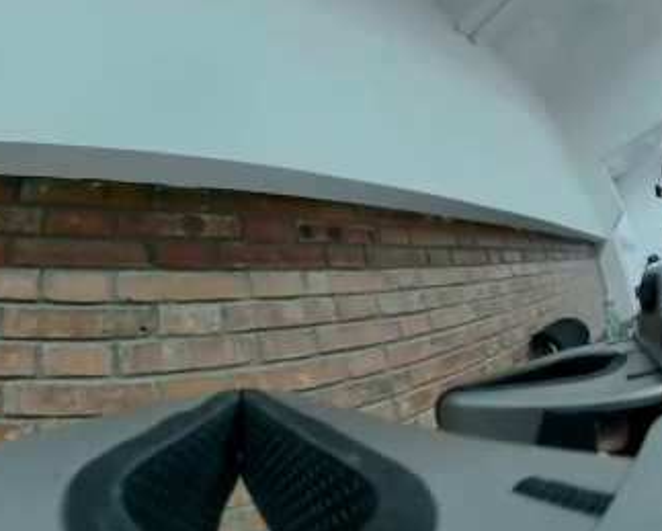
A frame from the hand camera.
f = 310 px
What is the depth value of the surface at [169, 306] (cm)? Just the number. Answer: 44.4
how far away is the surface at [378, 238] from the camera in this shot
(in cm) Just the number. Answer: 78.1
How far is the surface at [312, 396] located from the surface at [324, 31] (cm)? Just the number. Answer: 87.7
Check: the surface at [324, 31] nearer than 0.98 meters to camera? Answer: Yes.
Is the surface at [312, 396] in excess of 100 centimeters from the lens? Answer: No.
